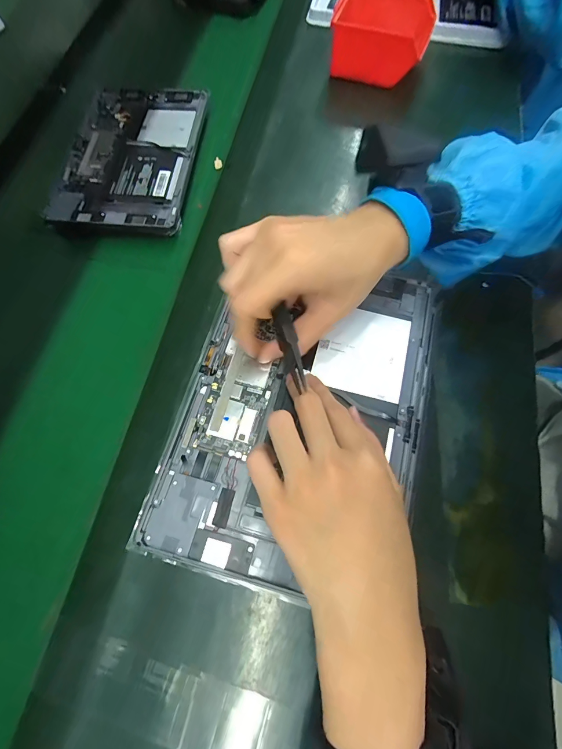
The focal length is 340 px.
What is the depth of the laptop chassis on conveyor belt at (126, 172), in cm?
45.8
